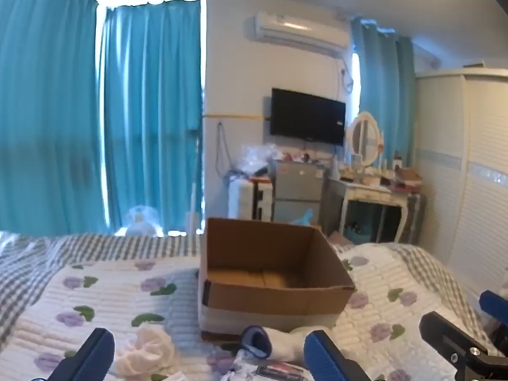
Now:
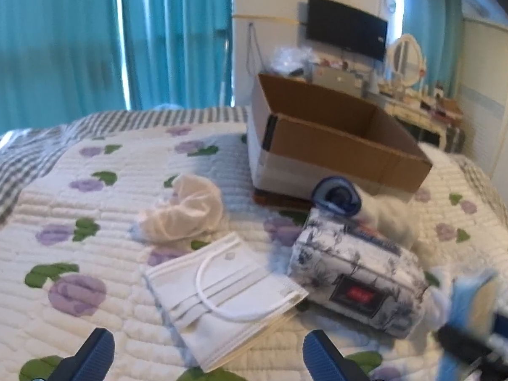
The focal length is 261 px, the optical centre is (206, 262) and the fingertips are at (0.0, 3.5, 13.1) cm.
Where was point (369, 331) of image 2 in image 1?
out of view
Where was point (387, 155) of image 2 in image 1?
[308, 293]
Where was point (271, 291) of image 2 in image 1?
out of view
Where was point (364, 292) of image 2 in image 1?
out of view
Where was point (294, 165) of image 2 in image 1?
[229, 314]
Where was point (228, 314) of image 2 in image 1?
out of view
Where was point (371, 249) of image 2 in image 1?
out of view
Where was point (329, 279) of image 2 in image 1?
out of view
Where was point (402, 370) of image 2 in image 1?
out of view
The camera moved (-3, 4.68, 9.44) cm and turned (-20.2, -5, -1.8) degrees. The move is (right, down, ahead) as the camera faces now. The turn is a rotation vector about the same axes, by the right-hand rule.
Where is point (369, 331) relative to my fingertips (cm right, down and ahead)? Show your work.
Same point in image 1: out of view, so can't triangulate
Estimated depth ≈ 17.1 cm
Right of the camera ≈ 12.8 cm
Down from the camera ≈ 5.5 cm
From the fingertips = (right, down, depth) − fingertips = (12.8, 5.5, 17.1) − (0.0, 3.5, 13.1) = (12.8, 2.0, 4.0) cm
Between the fingers? no
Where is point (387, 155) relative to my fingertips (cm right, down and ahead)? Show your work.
Same point in image 1: (308, 293)
Lens distortion: too large to triangulate
Estimated depth ≈ 20.5 cm
Right of the camera ≈ 18.9 cm
Down from the camera ≈ -11.1 cm
From the fingertips = (right, down, depth) − fingertips = (18.9, -11.1, 20.5) − (0.0, 3.5, 13.1) = (18.9, -14.6, 7.4) cm
Between the fingers? no
